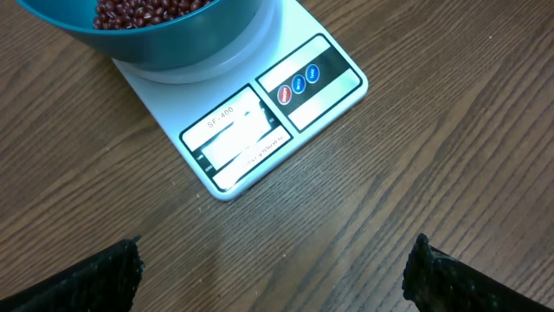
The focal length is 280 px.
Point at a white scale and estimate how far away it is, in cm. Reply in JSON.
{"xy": [239, 107], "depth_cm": 21.5}
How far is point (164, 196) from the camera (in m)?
0.220
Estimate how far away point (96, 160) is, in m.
0.229
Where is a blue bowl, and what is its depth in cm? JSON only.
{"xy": [170, 44], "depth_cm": 15.7}
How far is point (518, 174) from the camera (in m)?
0.216
